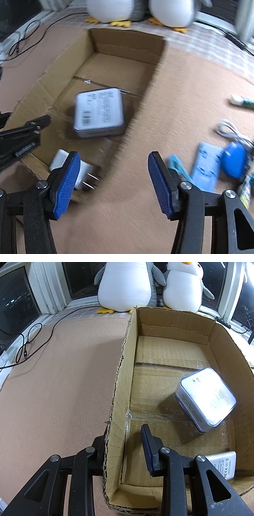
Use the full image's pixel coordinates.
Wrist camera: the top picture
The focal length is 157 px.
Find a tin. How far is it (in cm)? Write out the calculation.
Pixel: (99, 113)
Edges: (74, 114), (123, 110)
Size in the image = √((123 - 74)² + (114 - 110)²) = 49 px
Physical size ≈ 7.1 cm
Depth = focal length · physical size / size in the image = 157 · 7.1 / 49 = 22.7 cm
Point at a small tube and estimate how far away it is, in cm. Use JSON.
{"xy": [244, 102], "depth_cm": 19.7}
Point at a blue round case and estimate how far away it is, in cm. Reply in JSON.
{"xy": [234, 161], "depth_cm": 15.7}
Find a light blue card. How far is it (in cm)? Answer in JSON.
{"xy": [203, 172], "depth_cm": 17.2}
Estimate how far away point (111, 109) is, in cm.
21.3
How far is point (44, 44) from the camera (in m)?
0.408
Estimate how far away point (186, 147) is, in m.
0.199
